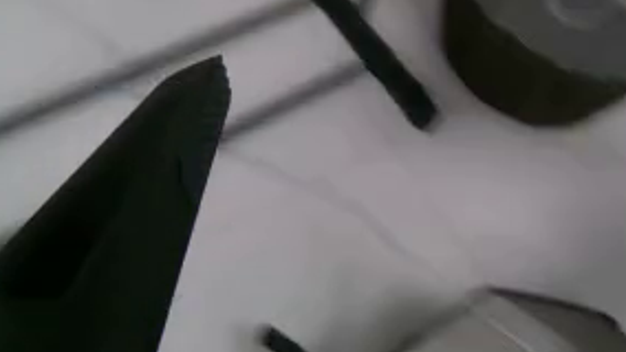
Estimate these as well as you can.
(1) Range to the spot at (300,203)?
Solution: The spot at (300,203) sits about 101.5 centimeters away.
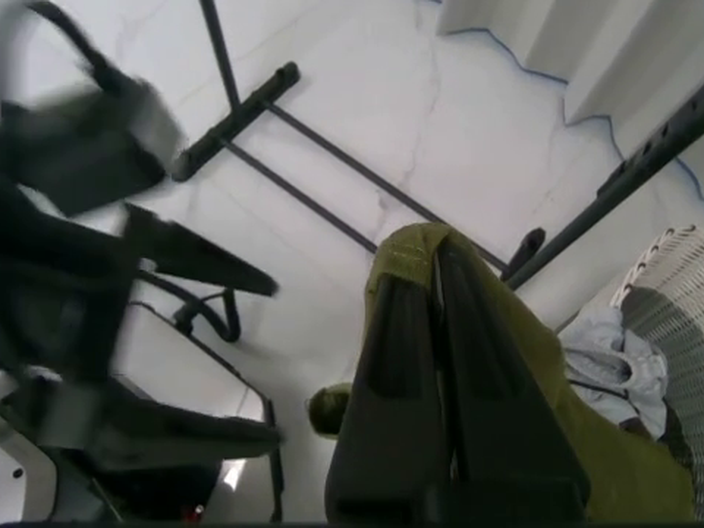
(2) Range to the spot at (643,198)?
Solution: The spot at (643,198) sits about 112.4 centimeters away.
